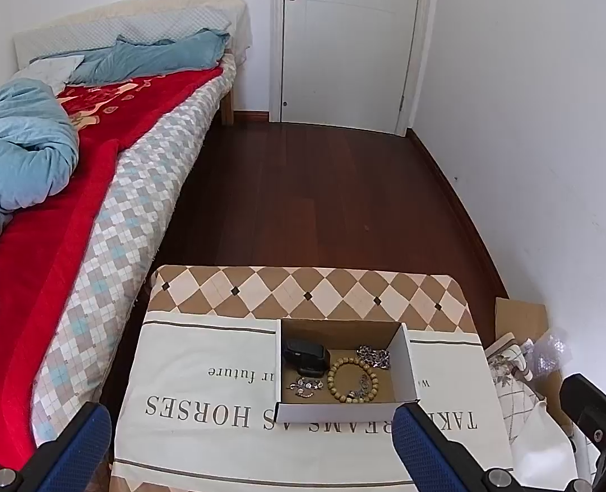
Along the camera's viewing axis, the surface at (541, 240) is 100.0 centimetres out.
Along the camera's viewing axis, the surface at (456, 220) is 164.1 centimetres out.
Along the camera's viewing axis, the surface at (109, 83) is 145.4 centimetres out.
Along the camera's viewing axis, the surface at (115, 447) is 34.3 centimetres out.
Along the camera's viewing axis, the surface at (419, 455) is 8.7 centimetres out.
